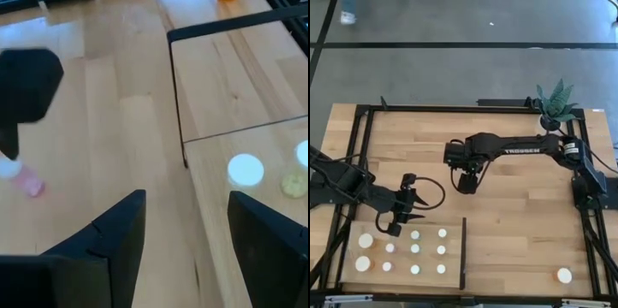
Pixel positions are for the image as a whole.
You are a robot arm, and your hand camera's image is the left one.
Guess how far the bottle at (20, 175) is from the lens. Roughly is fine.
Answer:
Depth: 298 millimeters.
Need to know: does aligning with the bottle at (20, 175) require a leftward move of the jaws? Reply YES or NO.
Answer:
YES.
